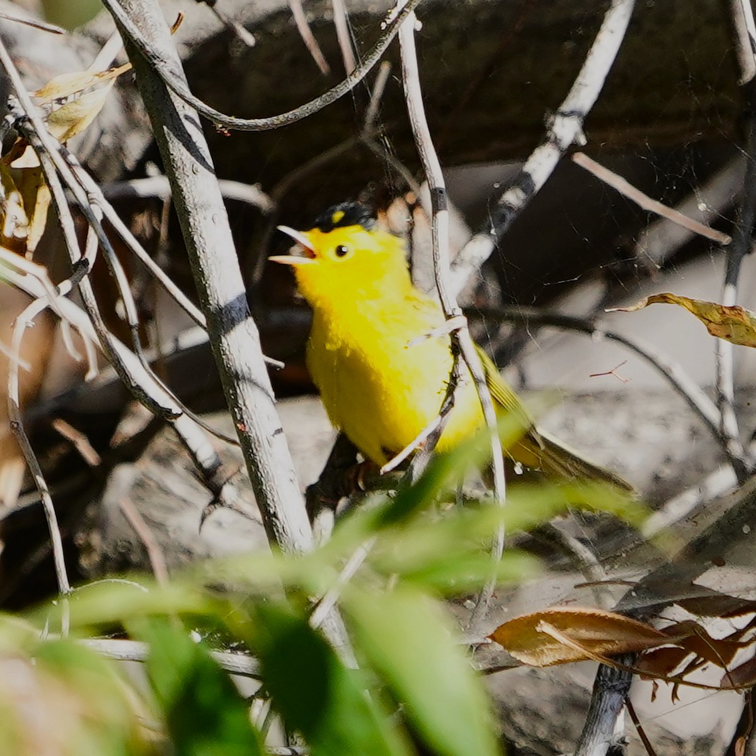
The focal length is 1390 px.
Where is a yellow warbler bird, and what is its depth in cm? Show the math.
Pixel: (394, 348)
Edges: (279, 227), (624, 487)
Apparent size = √((624 − 279)² + (487 − 227)²) = 432 px
True size ≈ 11.0 cm
Depth = focal length × true size / apparent size = 1390 × 11.0 / 432 = 35.4 cm
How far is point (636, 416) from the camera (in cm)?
33.0
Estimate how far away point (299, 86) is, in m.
0.358
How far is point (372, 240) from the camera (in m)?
0.367
